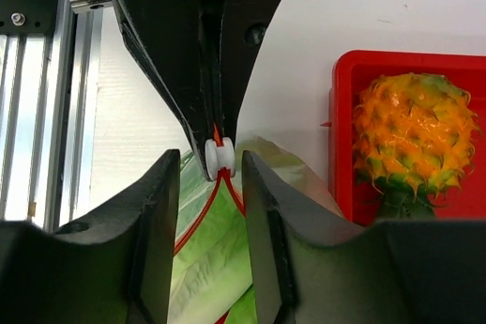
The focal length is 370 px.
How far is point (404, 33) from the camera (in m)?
0.40
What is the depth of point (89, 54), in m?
0.40
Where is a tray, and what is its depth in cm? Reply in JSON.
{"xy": [484, 195], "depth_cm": 37.1}
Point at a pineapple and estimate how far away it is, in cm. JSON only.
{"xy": [415, 125], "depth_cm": 28.8}
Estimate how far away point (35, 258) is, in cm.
3.6
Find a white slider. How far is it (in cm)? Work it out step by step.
Pixel: (220, 156)
Edge pixels: (205, 160), (234, 157)
Apparent span = sqrt((234 - 205)**2 + (160 - 157)**2) = 29 px
Real span ~ 1.1 cm
Distance from the camera = focal length * real span / apparent span = 370 * 1.1 / 29 = 14.0 cm
